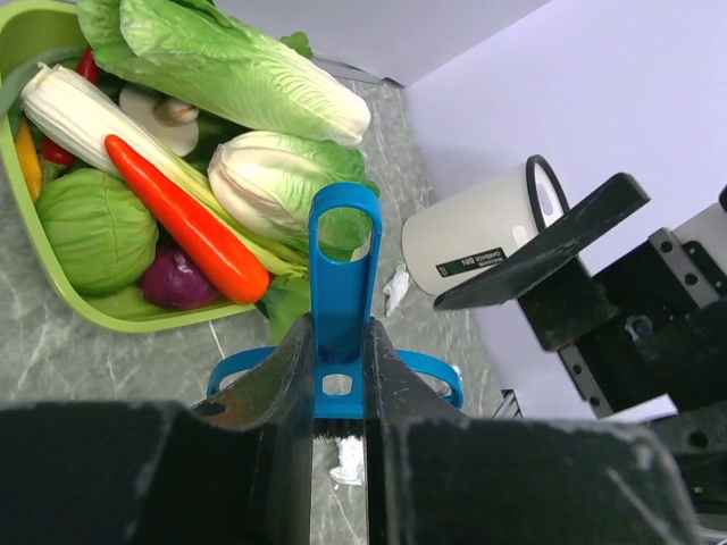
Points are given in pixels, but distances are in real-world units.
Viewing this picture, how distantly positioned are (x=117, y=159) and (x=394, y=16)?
0.532 m

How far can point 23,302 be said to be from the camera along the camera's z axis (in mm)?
355

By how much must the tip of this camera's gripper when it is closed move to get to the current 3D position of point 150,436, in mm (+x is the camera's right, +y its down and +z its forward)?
(-11, -5, -114)

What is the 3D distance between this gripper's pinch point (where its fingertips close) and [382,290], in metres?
0.571

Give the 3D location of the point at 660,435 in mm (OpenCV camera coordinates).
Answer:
(134, 72, 197)

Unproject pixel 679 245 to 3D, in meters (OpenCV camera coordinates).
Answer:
(0.163, -0.015, 0.226)

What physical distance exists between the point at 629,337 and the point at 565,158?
67.1 centimetres

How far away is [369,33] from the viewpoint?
2.349 ft

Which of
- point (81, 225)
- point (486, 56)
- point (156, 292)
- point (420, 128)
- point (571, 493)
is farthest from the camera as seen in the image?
point (420, 128)

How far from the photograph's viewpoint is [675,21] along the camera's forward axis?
0.688 metres

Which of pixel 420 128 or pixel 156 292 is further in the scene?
pixel 420 128

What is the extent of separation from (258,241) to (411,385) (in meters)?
0.397

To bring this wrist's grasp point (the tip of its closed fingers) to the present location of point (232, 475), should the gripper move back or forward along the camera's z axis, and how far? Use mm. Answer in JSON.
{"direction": "back", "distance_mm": 93}

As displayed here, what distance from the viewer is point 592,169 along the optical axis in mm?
802

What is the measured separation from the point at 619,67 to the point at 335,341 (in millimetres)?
828

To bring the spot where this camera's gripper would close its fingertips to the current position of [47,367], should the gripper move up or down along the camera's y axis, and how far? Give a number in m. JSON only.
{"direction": "down", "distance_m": 0.057}

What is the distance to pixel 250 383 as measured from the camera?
0.288 ft

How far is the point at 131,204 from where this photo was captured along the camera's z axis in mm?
337

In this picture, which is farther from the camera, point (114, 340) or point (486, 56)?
point (486, 56)

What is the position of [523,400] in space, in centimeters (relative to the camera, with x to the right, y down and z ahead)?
(35.9, 27.9, 98.8)

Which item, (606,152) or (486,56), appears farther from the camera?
(486,56)

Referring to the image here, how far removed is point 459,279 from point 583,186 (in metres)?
0.311

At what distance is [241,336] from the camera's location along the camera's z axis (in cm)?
50.1

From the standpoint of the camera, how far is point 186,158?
0.458 m

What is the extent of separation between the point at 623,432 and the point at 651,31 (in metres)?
0.902

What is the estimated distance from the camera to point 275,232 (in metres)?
0.444

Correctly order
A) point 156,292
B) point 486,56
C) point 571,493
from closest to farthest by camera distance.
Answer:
point 571,493
point 156,292
point 486,56
